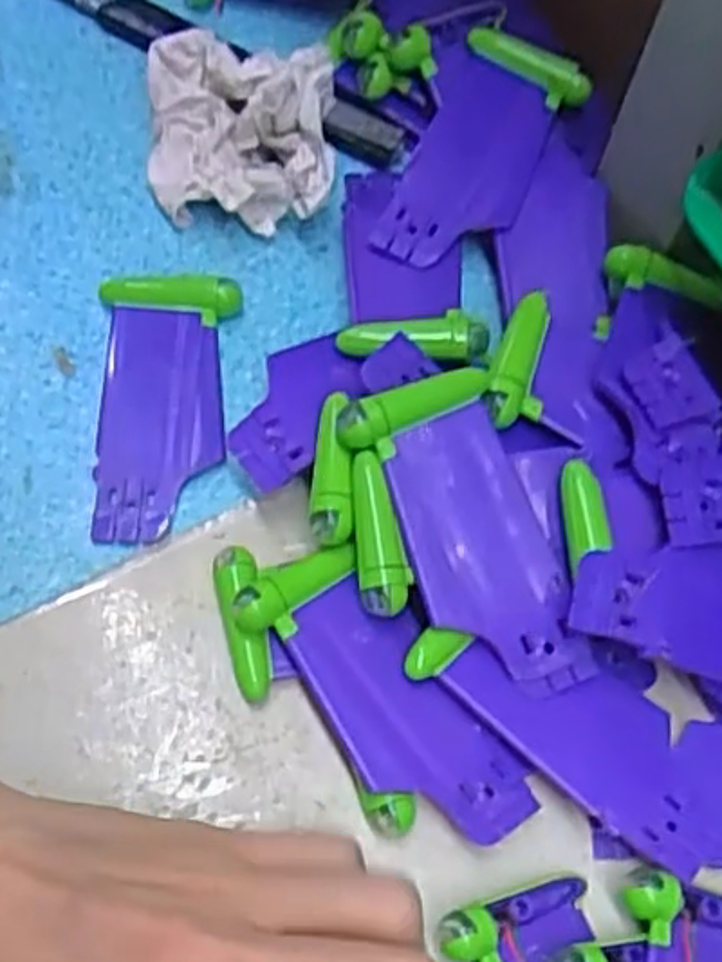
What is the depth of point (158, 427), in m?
0.311
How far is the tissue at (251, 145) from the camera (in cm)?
33.1
